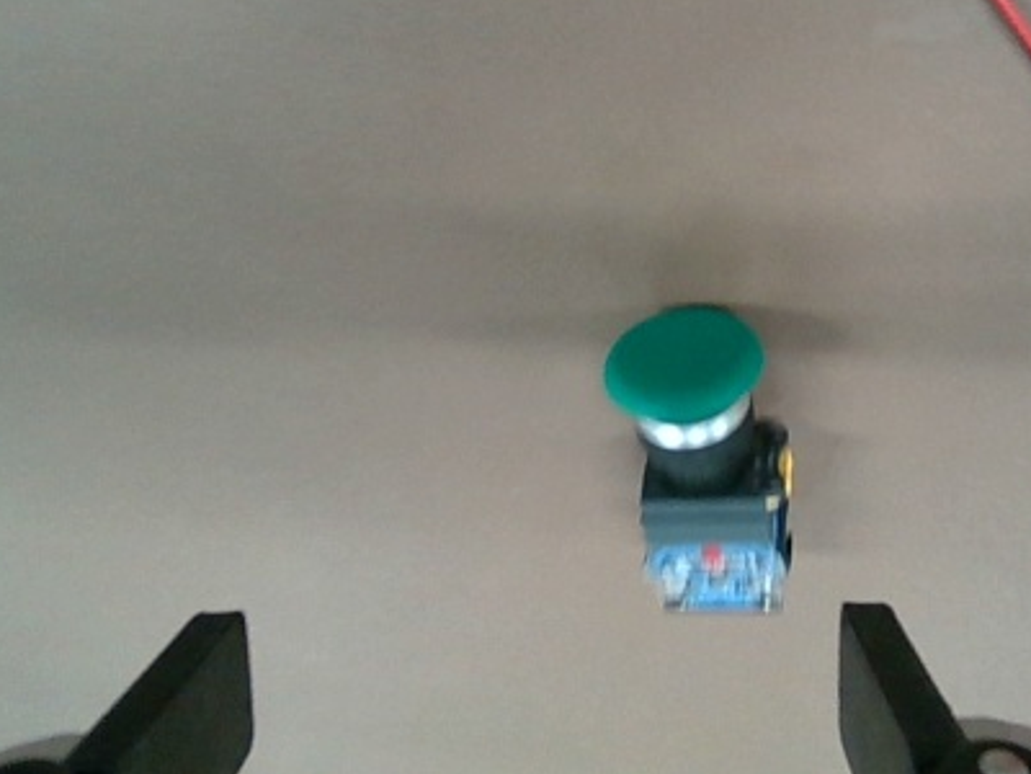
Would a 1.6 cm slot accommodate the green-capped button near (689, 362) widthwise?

no

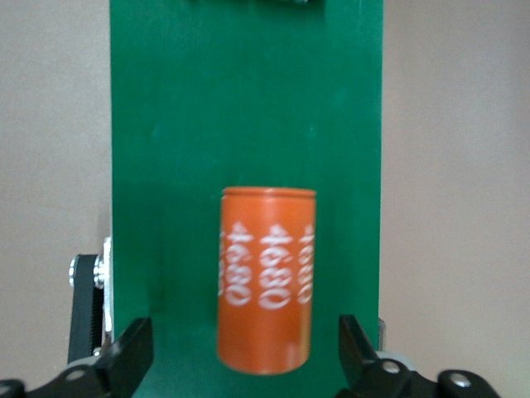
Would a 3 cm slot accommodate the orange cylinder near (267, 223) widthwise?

no

